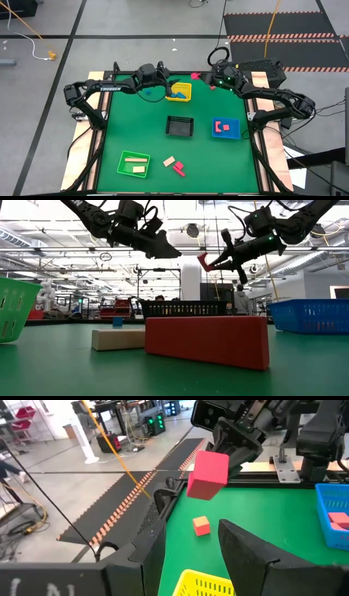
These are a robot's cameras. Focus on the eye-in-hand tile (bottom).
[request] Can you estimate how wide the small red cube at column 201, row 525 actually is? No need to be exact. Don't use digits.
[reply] four centimetres
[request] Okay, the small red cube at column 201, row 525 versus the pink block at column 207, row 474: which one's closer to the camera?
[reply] the pink block
